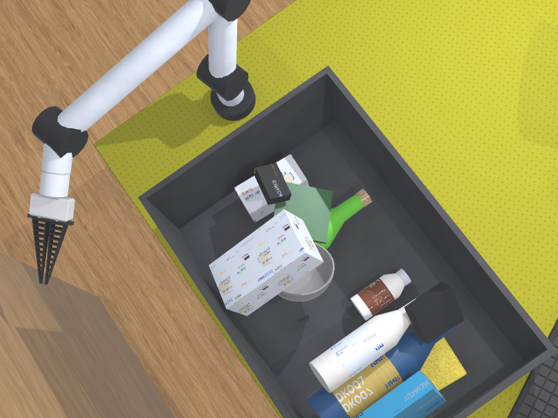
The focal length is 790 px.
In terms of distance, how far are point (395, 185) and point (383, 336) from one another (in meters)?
0.294

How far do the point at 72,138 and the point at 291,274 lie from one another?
1.509 feet

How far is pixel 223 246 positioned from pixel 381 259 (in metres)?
0.306

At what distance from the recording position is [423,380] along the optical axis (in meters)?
1.284

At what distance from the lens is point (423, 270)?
146.4 cm

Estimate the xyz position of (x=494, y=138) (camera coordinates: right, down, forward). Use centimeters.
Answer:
(41.5, -13.5, 151.7)

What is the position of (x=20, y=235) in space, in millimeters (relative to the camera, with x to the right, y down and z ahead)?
(-813, 82, 2476)

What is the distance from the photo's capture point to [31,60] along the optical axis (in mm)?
2641

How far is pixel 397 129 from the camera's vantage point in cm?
154.8

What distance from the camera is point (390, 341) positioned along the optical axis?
130.2cm

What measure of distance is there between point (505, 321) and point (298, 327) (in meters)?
0.374

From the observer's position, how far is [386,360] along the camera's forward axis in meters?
1.325

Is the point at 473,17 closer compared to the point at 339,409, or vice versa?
the point at 339,409

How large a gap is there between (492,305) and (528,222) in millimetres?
212

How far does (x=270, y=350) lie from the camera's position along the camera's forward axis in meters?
1.463

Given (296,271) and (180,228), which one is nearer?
(296,271)

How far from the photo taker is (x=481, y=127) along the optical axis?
1527 millimetres

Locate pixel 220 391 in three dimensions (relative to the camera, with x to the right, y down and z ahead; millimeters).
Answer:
(-169, 526, 2260)

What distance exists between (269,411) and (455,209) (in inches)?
39.39

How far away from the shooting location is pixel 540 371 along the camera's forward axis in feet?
4.512
